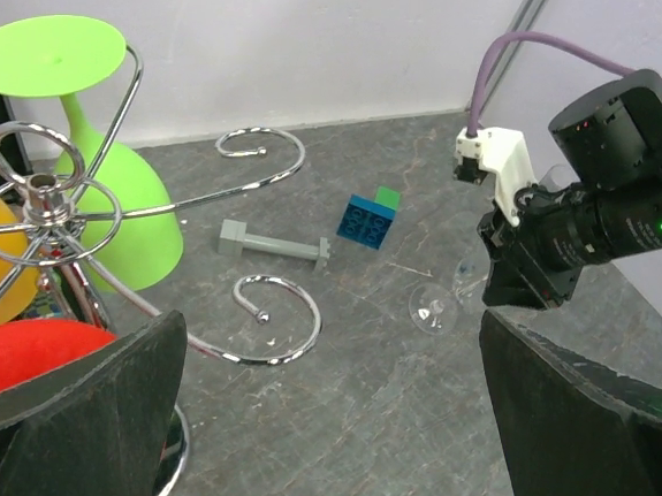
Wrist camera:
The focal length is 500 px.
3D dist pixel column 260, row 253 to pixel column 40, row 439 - 57.2 centimetres
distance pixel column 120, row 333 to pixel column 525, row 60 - 84.1 centimetres
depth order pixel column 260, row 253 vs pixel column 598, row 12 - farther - pixel column 598, row 12
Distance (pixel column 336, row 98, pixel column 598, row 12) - 44.7 centimetres
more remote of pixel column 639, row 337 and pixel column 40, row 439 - pixel column 639, row 337
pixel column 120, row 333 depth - 52.7 centimetres
